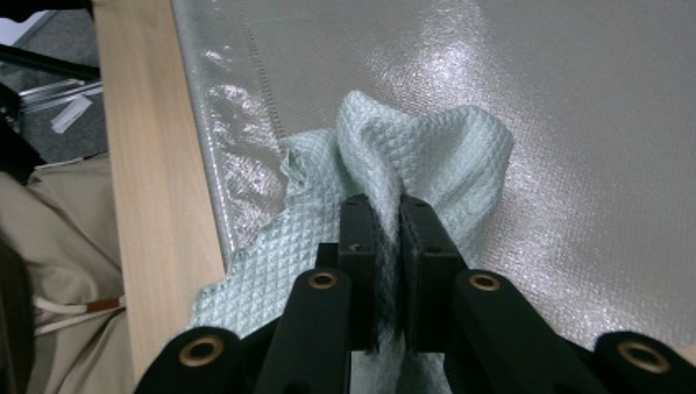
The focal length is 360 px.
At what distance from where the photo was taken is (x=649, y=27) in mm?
383

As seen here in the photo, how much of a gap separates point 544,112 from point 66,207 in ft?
1.70

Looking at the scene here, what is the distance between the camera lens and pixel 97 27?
43.2 centimetres

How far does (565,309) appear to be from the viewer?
0.909ft

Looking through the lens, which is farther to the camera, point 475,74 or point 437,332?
point 475,74

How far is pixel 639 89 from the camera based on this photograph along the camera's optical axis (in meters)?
0.35

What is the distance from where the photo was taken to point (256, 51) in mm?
401

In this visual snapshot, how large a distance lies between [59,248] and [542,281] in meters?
0.47

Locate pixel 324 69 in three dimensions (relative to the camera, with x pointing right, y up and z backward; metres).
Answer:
(-0.025, 0.137, -0.386)

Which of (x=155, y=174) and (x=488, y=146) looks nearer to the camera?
(x=488, y=146)

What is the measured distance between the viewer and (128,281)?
0.31 metres

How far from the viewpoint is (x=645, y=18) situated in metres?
0.39

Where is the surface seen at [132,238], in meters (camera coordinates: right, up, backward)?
(-0.196, -0.038, -0.323)

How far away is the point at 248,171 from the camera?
34.2 centimetres

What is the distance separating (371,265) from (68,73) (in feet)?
4.80

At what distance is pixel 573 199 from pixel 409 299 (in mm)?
293

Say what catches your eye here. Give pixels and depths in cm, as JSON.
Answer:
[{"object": "cloth", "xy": [419, 156], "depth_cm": 14.7}]

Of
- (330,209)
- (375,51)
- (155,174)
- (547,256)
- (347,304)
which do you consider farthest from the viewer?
(375,51)
